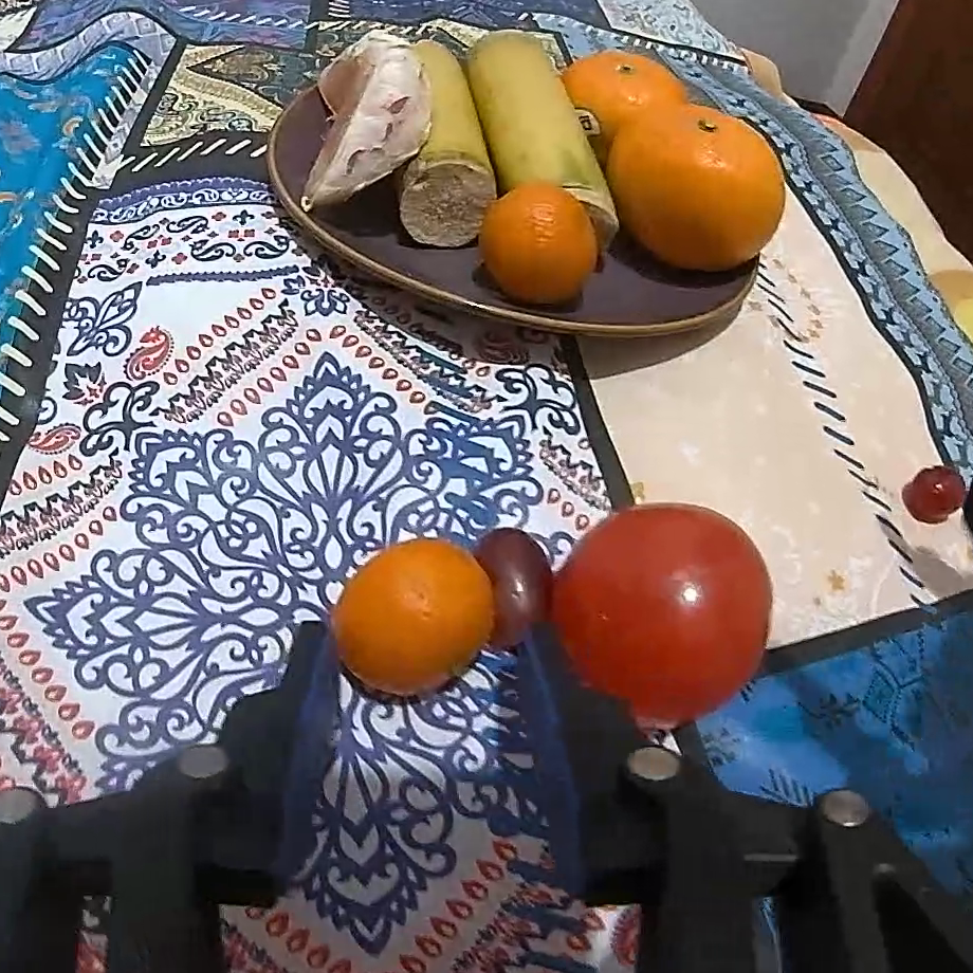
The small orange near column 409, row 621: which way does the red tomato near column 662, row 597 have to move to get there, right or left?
Left.
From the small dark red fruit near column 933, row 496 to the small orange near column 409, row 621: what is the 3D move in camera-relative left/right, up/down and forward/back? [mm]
Left: 186 mm, down: 20 mm, back: 64 mm.
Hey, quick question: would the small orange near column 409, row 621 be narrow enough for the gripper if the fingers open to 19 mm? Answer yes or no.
No.
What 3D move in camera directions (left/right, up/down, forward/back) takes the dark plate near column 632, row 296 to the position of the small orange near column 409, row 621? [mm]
Left: 73 mm, down: 89 mm, back: 89 mm.
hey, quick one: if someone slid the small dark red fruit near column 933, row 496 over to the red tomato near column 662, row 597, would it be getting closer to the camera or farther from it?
Closer.
